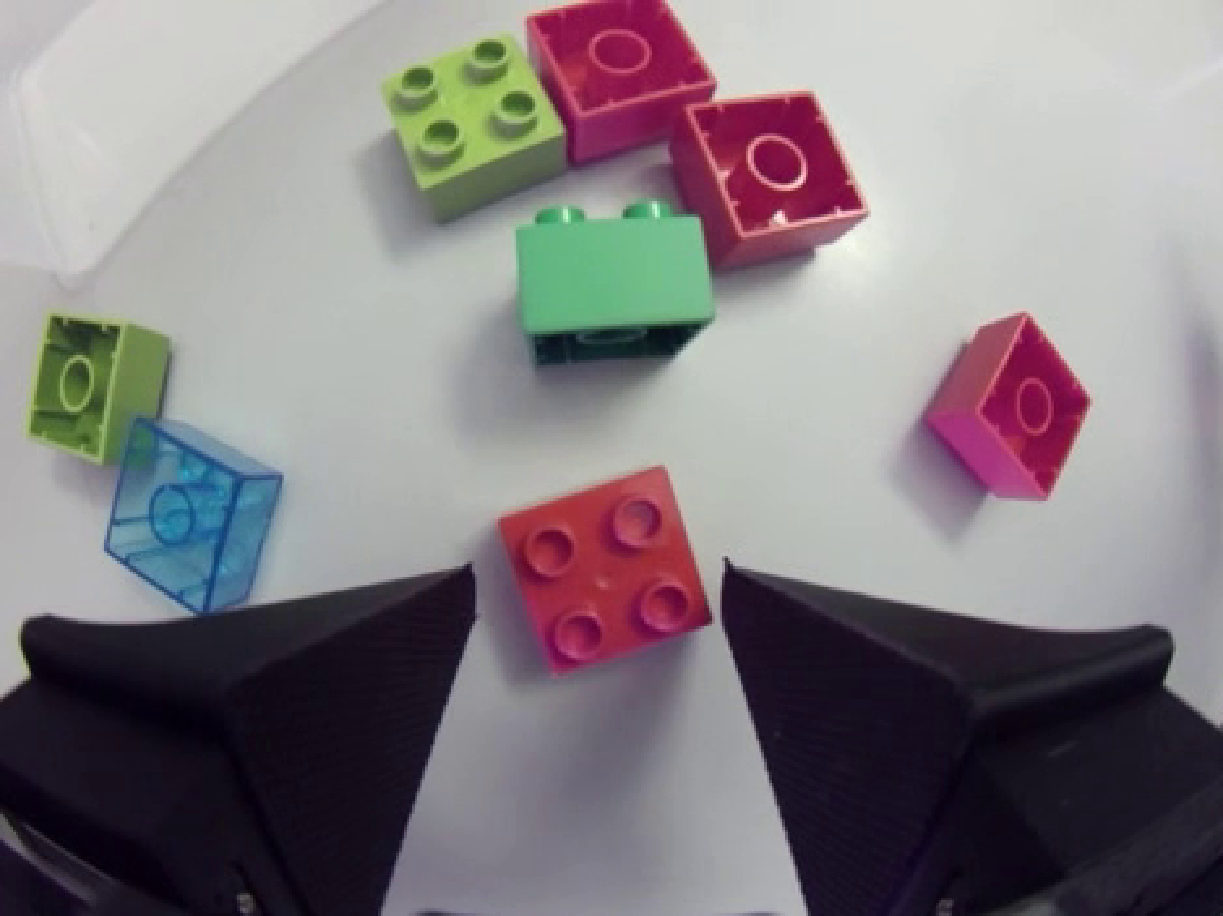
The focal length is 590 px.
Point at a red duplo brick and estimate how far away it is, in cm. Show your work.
Position in the image: (608, 567)
Endpoints: (521, 599), (690, 544)
Span in pixels = sqrt((690 - 521)^2 + (599 - 544)^2) = 178 px
Real span ≈ 3.2 cm
Depth = focal length * real span / span in pixels = 590 * 3.2 / 178 = 10.6 cm
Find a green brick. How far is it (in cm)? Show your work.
Position in the image: (614, 272)
Endpoints: (519, 290), (711, 274)
Span in pixels = sqrt((711 - 519)^2 + (290 - 274)^2) = 193 px
Real span ≈ 3.2 cm
Depth = focal length * real span / span in pixels = 590 * 3.2 / 193 = 9.8 cm
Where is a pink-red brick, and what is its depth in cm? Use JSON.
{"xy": [1010, 403], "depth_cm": 11.2}
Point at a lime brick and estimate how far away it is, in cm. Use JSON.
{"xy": [478, 118], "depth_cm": 10.7}
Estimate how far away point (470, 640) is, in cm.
12.0
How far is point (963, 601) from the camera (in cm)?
12.7
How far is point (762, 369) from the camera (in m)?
0.127
